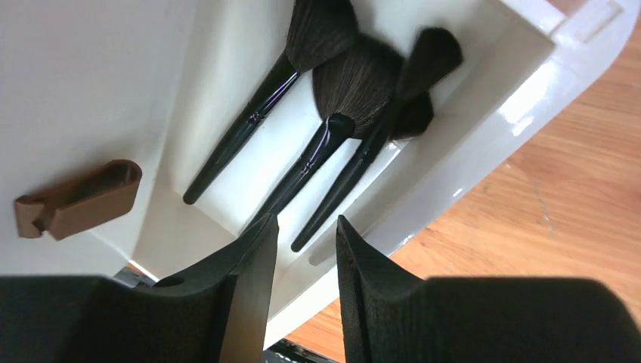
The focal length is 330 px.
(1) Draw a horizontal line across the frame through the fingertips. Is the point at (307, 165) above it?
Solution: Yes
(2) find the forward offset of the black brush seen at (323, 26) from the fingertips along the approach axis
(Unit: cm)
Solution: 7.7 centimetres
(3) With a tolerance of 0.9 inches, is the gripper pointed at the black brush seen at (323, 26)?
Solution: No
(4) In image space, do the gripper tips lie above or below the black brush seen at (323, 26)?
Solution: Below
